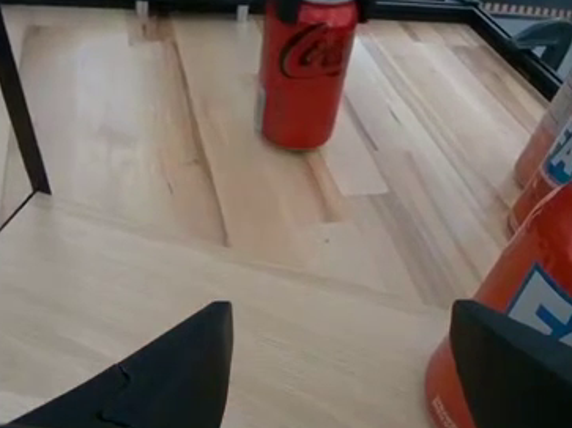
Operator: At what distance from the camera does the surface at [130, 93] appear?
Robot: about 44.0 centimetres
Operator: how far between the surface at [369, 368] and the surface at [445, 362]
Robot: about 4.0 centimetres
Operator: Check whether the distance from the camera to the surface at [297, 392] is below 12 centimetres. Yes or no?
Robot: no
